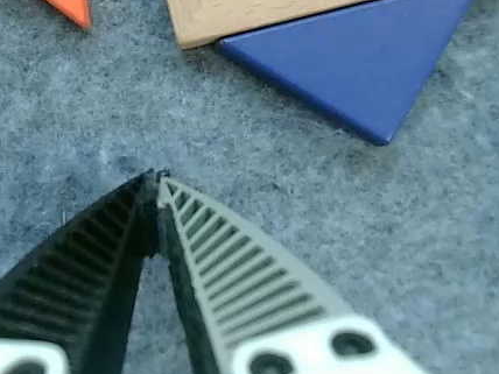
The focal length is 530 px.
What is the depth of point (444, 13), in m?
0.124
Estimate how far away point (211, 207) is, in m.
0.107
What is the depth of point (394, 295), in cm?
12.9
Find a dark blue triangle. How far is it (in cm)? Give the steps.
Pixel: (358, 62)
Edge pixels: (349, 8), (383, 143)
Span in the image = sqrt((383 - 349)^2 + (143 - 8)^2) = 139 px
Real span: about 3.3 cm
Distance from the camera = focal length * real span / span in the image = 530 * 3.3 / 139 = 12.6 cm
